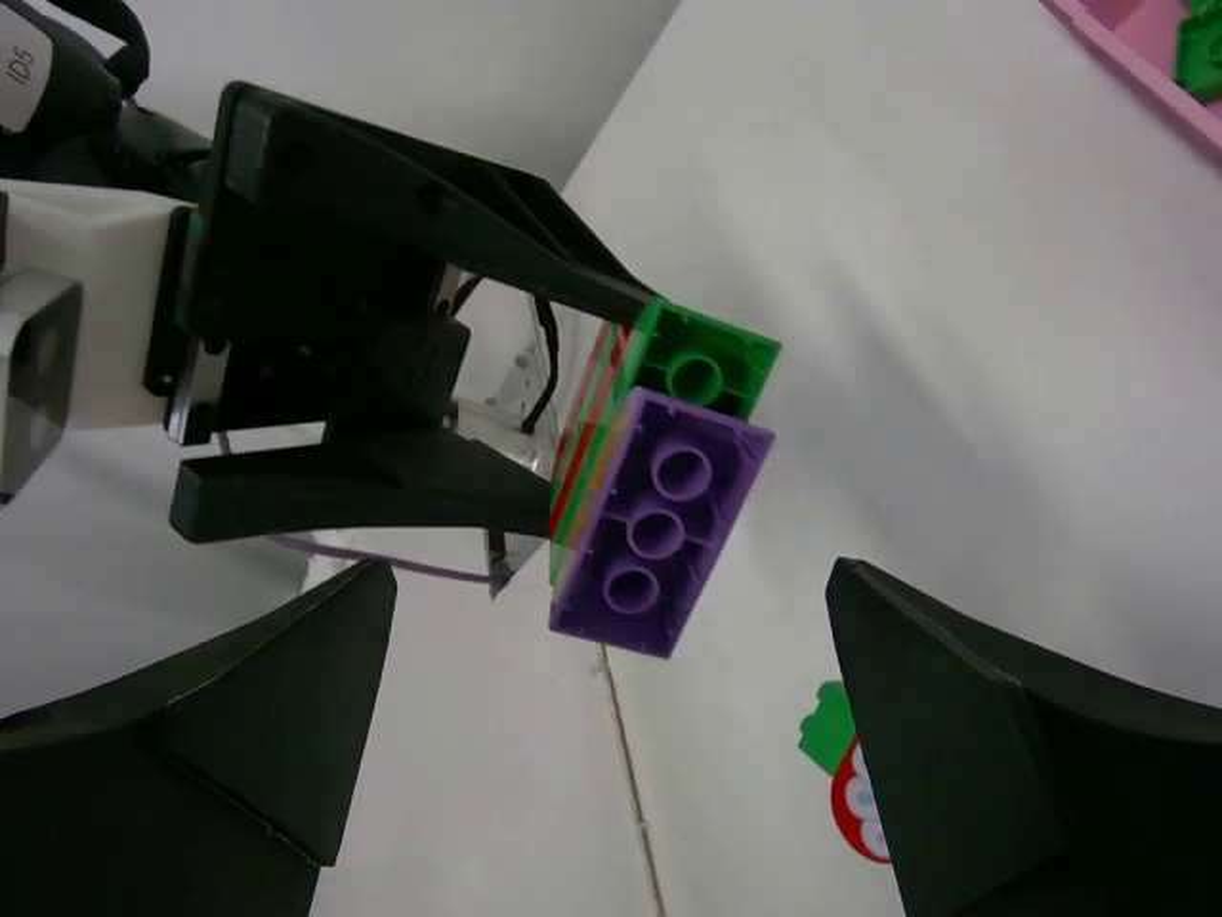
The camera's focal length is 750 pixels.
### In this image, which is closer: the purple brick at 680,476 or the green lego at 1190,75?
The purple brick

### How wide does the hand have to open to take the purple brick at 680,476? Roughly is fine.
31 millimetres

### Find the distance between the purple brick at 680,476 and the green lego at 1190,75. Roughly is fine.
268 millimetres

